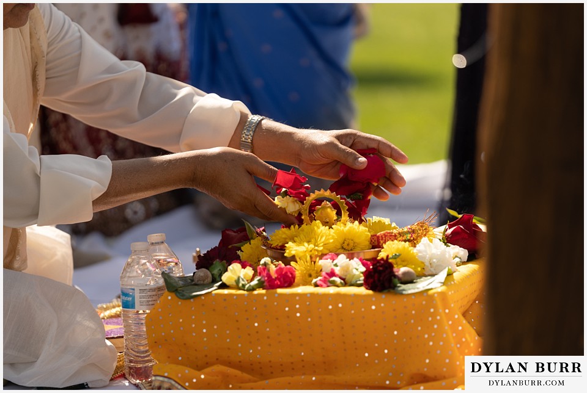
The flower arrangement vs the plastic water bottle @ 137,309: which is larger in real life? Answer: the flower arrangement
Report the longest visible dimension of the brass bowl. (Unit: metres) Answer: about 0.15 metres
